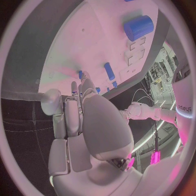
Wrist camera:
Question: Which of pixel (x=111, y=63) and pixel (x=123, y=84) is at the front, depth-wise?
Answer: pixel (x=111, y=63)

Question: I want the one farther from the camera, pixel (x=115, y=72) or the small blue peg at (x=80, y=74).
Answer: pixel (x=115, y=72)

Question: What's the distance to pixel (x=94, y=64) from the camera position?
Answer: 13.9 cm

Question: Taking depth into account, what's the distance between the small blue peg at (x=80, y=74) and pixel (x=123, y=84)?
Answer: 39.5 cm

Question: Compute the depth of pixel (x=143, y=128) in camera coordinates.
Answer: 76.0 cm

